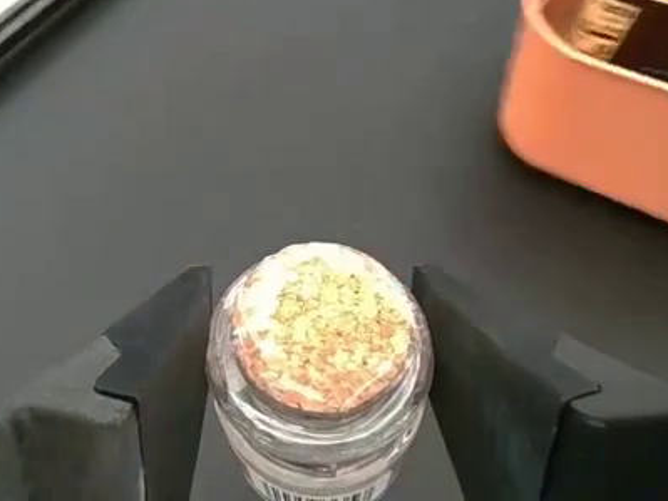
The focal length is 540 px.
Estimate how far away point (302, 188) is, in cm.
26.8
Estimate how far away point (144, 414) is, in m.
0.06
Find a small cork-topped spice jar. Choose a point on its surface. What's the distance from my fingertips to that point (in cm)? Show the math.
Where the fingertips would meet: pixel (311, 300), depth ≈ 11.0 cm
Small cork-topped spice jar: pixel (320, 359), depth ≈ 8.3 cm
Forward = object depth - fingertip depth = 8.3 - 11.0 = -2.7 cm
Right of the fingertips ≈ -0.1 cm
Down from the fingertips ≈ 0.5 cm
Straight-line distance = sqrt(forward^2 + right^2 + down^2) = sqrt((-2.7)^2 + (-0.1)^2 + 0.5^2) = 2.7 cm
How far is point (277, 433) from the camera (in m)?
0.08
